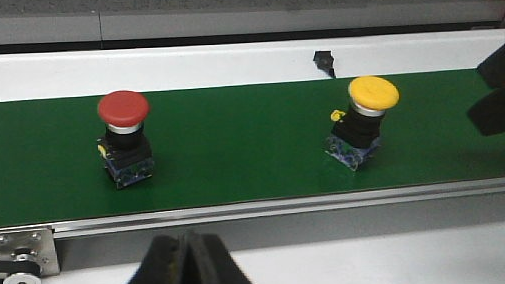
* **distance between the red button seen at (121,107) and the yellow button seen at (372,92) (m):** 0.194
* **object width the red button seen at (121,107) (m):** 0.038
* **width of the yellow button seen at (372,92) (m):** 0.036
